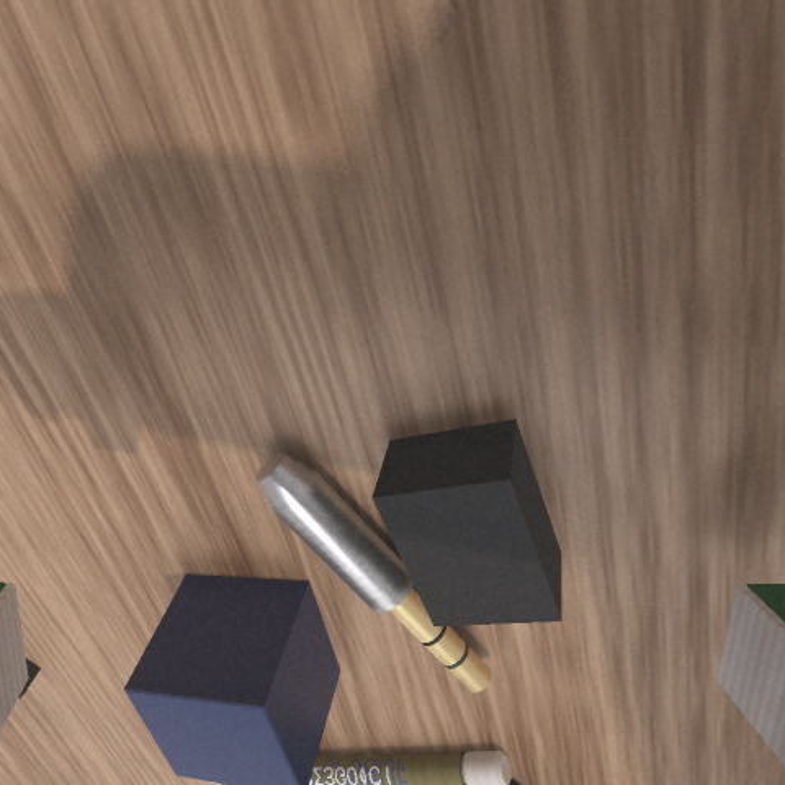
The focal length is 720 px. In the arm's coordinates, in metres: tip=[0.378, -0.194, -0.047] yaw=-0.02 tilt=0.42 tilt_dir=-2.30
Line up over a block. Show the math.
Block: pixel (471, 525)
Going straight down, the gripper lands at: (400, 527)
Gap right in the image ≈ 0.011 m
Gap up in the image ≈ 0.004 m
Image right, in the arm's axes = (cos(yaw), sin(yaw)) = (cos(-0.02), sin(-0.02)) = (1.000, -0.020)
Image up, in the arm's axes = (-sin(yaw), cos(yaw)) = (0.020, 1.000)
Move = gap right * image right + gap up * image up = 0.011 * (1.000, -0.020) + 0.004 * (0.020, 1.000) = (0.011, 0.004) m
Target = tip + move = (0.378, -0.194) + (0.011, 0.004) = (0.389, -0.190) m
Distance to move = sqrt(0.011^2 + 0.004^2) = 0.012 m
Lined up already (within 0.02 m)? 0.012 < 0.02, so yes
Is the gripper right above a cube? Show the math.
Cube: pixel (237, 681)
Going straight down, the gripper lands at: (400, 527)
Gap right in the image ≈ -0.025 m
Gap up in the image ≈ -0.039 m
Image right, in the arm's axes = (cos(yaw), sin(yaw)) = (cos(-0.02), sin(-0.02)) = (1.000, -0.020)
Image up, in the arm's axes = (-sin(yaw), cos(yaw)) = (0.020, 1.000)
Move = gap right * image right + gap up * image up = -0.025 * (1.000, -0.020) + (-0.039) * (0.020, 1.000) = (-0.026, -0.038) m
Target = tip + move = (0.378, -0.194) + (-0.026, -0.038) = (0.352, -0.232) m
Distance to move = sqrt((-0.026)^2 + (-0.038)^2) = 0.046 m
Lined up (within 0.02 m)? 0.046 >= 0.02, so no
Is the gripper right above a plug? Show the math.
Plug: pixel (362, 560)
Going straight down, the gripper lands at: (400, 527)
Gap right in the image ≈ -0.007 m
Gap up in the image ≈ -0.016 m
Image right, in the arm's axes = (cos(yaw), sin(yaw)) = (cos(-0.02), sin(-0.02)) = (1.000, -0.020)
Image up, in the arm's axes = (-sin(yaw), cos(yaw)) = (0.020, 1.000)
Move = gap right * image right + gap up * image up = -0.007 * (1.000, -0.020) + (-0.016) * (0.020, 1.000) = (-0.007, -0.016) m
Target = tip + move = (0.378, -0.194) + (-0.007, -0.016) = (0.371, -0.210) m
Distance to move = sqrt((-0.007)^2 + (-0.016)^2) = 0.017 m
Lined up (within 0.02 m)? 0.017 < 0.02, so yes
